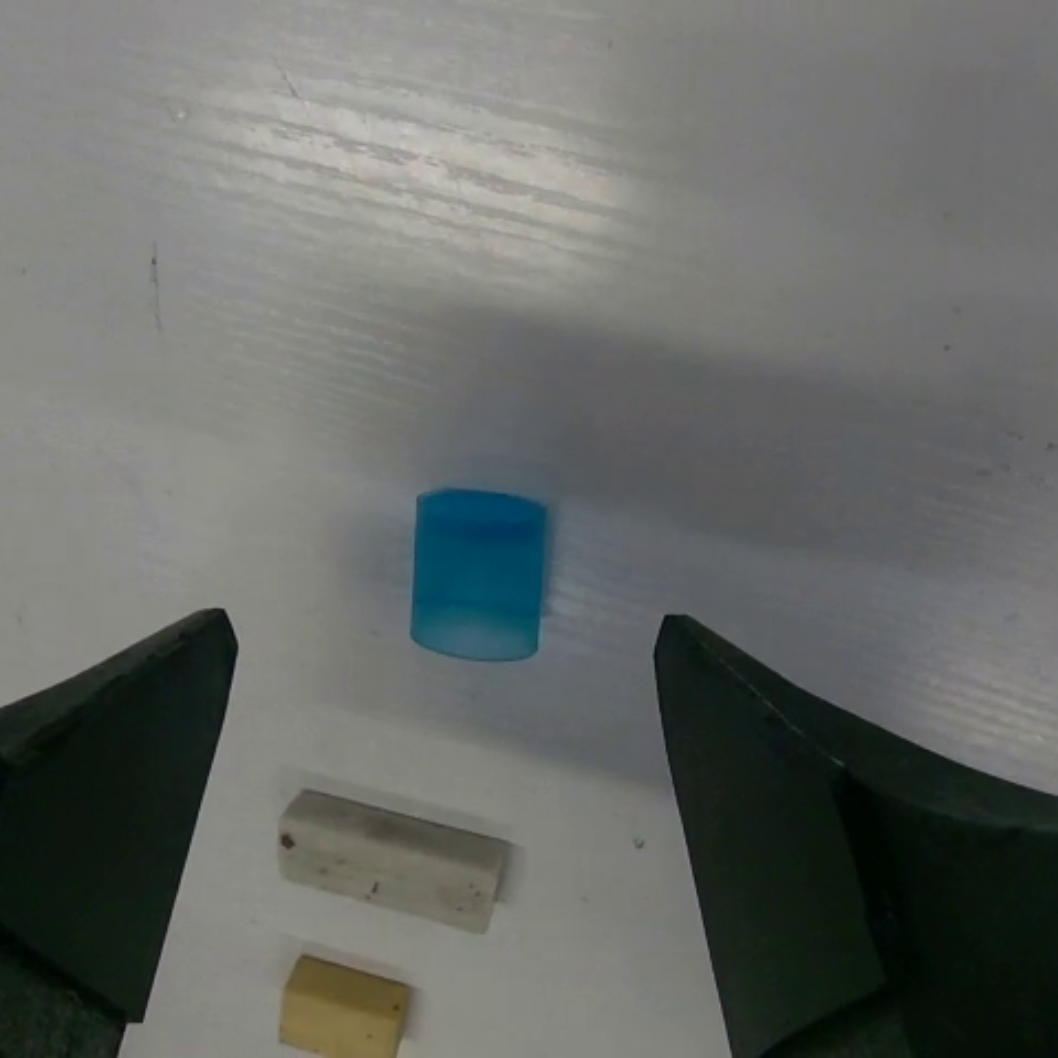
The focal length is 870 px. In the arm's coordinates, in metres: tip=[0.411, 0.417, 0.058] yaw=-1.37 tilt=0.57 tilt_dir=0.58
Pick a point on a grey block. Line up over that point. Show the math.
Grey block: at (393, 856)
Going straight down, the gripper lands at: (473, 579)
Offset right in the picture ~ -0.022 m
Offset up in the picture ~ -0.076 m
Picture right, in the arm's axes = (cos(yaw), sin(yaw)) = (cos(-1.37), sin(-1.37)) = (0.199, -0.980)
Picture up, in the arm's axes = (-sin(yaw), cos(yaw)) = (0.980, 0.199)
Move = offset right * picture right + offset up * picture up = -0.022 * (0.199, -0.980) + (-0.076) * (0.980, 0.199) = (-0.079, 0.006) m
Target = tip + move = (0.411, 0.417) + (-0.079, 0.006) = (0.332, 0.423) m
Length of the move = sqrt((-0.079)**2 + 0.006**2) = 0.079 m
Lined up before moving (within 0.02 m)? 0.079 >= 0.02, so no
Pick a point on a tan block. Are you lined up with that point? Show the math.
Tan block: at (347, 1012)
Going straight down, the gripper lands at: (473, 579)
Offset right in the picture ~ -0.036 m
Offset up in the picture ~ -0.130 m
Picture right, in the arm's axes = (cos(yaw), sin(yaw)) = (cos(-1.37), sin(-1.37)) = (0.199, -0.980)
Picture up, in the arm's axes = (-sin(yaw), cos(yaw)) = (0.980, 0.199)
Move = offset right * picture right + offset up * picture up = -0.036 * (0.199, -0.980) + (-0.130) * (0.980, 0.199) = (-0.135, 0.009) m
Target = tip + move = (0.411, 0.417) + (-0.135, 0.009) = (0.276, 0.426) m
Length of the move = sqrt((-0.135)**2 + 0.009**2) = 0.135 m
Lined up (within 0.02 m)? 0.135 >= 0.02, so no
